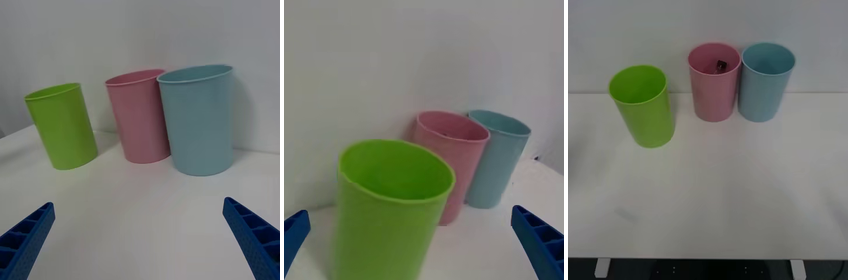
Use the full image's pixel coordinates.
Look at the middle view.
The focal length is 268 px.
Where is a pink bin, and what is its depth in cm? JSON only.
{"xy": [455, 159], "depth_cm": 53.9}
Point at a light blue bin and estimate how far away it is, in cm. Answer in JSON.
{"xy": [496, 157], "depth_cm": 63.9}
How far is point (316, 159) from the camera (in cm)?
52.8
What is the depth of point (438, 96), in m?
0.638
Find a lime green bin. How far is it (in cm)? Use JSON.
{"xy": [391, 227], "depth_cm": 32.5}
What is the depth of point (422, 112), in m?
0.622
